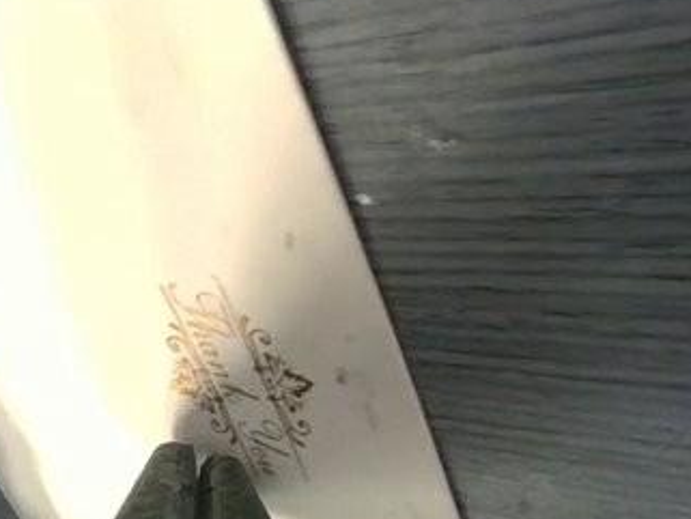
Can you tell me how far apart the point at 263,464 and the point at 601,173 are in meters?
0.069

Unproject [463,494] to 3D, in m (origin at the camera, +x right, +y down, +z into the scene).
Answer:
(0.016, 0.031, 0.125)

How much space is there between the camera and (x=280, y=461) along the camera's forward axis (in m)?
0.137

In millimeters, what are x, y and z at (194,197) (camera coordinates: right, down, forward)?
(-19, -8, 118)

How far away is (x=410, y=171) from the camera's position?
104mm

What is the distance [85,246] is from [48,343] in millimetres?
26

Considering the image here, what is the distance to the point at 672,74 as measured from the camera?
0.286 feet

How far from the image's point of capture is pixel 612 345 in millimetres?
104

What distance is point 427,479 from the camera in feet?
0.411

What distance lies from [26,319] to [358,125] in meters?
0.075

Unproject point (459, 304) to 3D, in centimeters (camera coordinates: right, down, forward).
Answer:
(1.3, 0.5, 11.0)

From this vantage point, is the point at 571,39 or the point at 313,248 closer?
the point at 571,39

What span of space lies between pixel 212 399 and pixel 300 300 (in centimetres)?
2.8

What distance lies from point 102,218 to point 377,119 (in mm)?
46

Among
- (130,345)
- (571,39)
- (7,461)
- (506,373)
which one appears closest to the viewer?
(571,39)

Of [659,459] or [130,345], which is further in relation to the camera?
[130,345]

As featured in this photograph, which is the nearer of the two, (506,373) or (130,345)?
(506,373)

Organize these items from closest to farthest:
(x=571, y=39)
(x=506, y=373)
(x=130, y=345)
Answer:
(x=571, y=39), (x=506, y=373), (x=130, y=345)

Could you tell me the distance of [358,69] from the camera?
0.101m

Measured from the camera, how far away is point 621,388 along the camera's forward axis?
106 millimetres

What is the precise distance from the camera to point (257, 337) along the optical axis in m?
0.126

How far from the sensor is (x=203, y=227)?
120 millimetres

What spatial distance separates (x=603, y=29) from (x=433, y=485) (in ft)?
0.209
